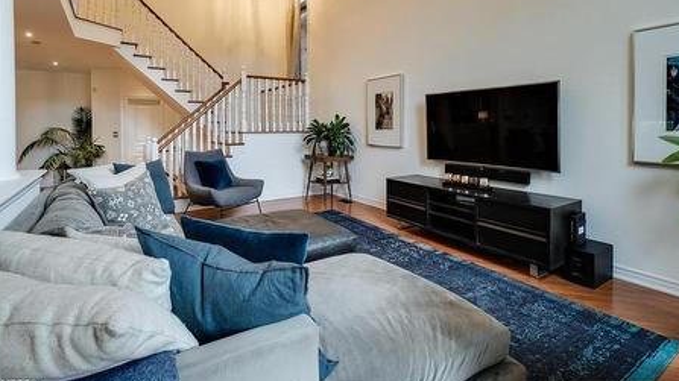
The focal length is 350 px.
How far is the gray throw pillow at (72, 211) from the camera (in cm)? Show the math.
Edge pixels: (32, 226), (104, 226)
Actual span ≈ 34.1 cm
Span in pixels = 104 - 32 = 72 px
Distance = focal length × actual span / span in pixels = 350 × 34.1 / 72 = 165.8 cm
